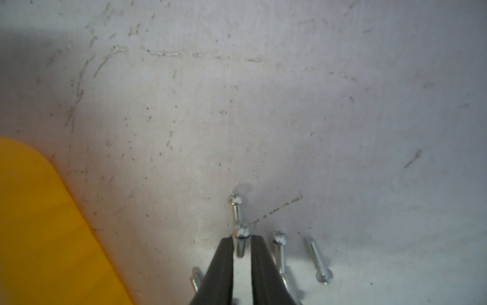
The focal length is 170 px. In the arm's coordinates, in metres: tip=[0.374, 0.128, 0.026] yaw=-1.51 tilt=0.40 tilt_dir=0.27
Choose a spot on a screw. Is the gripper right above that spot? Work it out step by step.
Screw: at (241, 247)
Spot straight below the gripper: (242, 238)
Error right in the image ≈ 0.000 m
Error up in the image ≈ -0.006 m
Image right, in the arm's axes = (cos(yaw), sin(yaw)) = (cos(-1.51), sin(-1.51)) = (0.061, -0.998)
Image up, in the arm's axes = (-sin(yaw), cos(yaw)) = (0.998, 0.061)
Move = error right × image right + error up × image up = 0.000 × (0.061, -0.998) + (-0.006) × (0.998, 0.061) = (-0.006, 0.000) m
Target = tip + move = (0.374, 0.128) + (-0.006, 0.000) = (0.368, 0.128) m
Length of the move = √((-0.006)² + 0.000²) = 0.006 m
Lined up (within 0.02 m)? 0.006 < 0.02, so yes
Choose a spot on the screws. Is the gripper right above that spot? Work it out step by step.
Screws: at (318, 260)
Spot straight below the gripper: (242, 238)
Error right in the image ≈ 0.047 m
Error up in the image ≈ -0.012 m
Image right, in the arm's axes = (cos(yaw), sin(yaw)) = (cos(-1.51), sin(-1.51)) = (0.061, -0.998)
Image up, in the arm's axes = (-sin(yaw), cos(yaw)) = (0.998, 0.061)
Move = error right × image right + error up × image up = 0.047 × (0.061, -0.998) + (-0.012) × (0.998, 0.061) = (-0.009, -0.048) m
Target = tip + move = (0.374, 0.128) + (-0.009, -0.048) = (0.365, 0.080) m
Length of the move = √((-0.009)² + (-0.048)²) = 0.049 m
Lined up (within 0.02 m)? 0.049 ≥ 0.02, so no
